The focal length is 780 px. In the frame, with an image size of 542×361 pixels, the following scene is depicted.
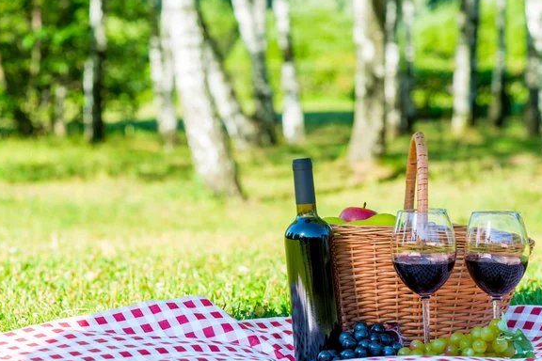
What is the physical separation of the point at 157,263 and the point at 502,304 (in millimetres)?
3178

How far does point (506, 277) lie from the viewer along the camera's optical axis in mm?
2914

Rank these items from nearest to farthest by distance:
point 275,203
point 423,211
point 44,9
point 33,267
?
point 423,211 < point 33,267 < point 275,203 < point 44,9

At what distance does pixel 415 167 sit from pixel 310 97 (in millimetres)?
42133

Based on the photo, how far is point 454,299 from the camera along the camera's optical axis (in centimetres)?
325

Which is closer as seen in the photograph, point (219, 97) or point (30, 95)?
point (219, 97)

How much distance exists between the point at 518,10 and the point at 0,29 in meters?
30.0

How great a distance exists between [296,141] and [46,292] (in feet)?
45.4

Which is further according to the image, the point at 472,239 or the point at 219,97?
the point at 219,97

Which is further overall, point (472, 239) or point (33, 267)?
point (33, 267)

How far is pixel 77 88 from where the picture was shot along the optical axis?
67.7 feet

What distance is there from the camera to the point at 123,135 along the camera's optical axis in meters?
19.6

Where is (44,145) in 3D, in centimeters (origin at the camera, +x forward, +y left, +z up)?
(1663, 483, 75)

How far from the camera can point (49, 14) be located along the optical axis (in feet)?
62.8

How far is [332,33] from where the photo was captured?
150 feet

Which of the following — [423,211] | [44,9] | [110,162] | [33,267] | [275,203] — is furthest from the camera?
[44,9]

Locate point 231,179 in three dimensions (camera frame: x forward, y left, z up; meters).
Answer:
(10.22, 0.51, 0.02)

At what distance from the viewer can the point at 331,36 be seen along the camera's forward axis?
4583 cm

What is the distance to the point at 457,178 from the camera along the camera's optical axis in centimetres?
1318

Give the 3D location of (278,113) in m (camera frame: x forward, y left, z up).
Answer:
(40.93, -0.37, 3.53)

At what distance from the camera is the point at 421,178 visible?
10.1 ft

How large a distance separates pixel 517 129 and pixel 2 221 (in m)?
17.3

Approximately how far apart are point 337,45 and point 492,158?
30437 millimetres
